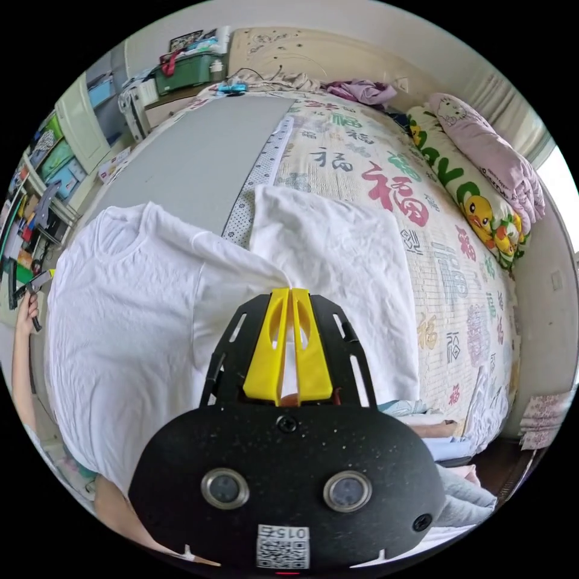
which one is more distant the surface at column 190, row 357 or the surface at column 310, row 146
The surface at column 310, row 146.
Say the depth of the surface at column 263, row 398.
About 5.8 cm.
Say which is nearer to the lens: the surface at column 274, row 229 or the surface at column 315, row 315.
The surface at column 315, row 315.
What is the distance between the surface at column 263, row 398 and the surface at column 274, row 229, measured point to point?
About 25.3 cm.
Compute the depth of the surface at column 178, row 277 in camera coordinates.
About 22.9 cm.
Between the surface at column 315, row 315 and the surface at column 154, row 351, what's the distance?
About 25.0 cm.
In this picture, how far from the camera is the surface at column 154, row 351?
About 19.7 cm.
